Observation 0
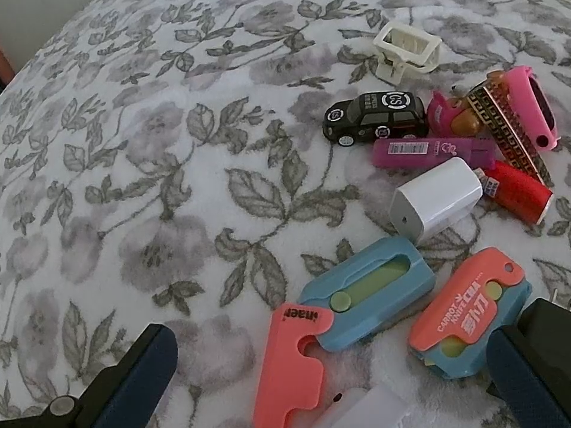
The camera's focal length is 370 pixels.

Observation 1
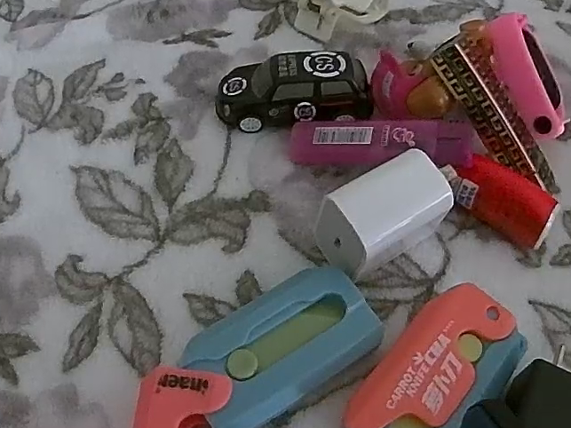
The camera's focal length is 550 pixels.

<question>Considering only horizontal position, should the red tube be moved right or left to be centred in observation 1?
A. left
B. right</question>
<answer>A. left</answer>
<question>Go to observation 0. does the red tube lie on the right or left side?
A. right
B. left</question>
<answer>A. right</answer>
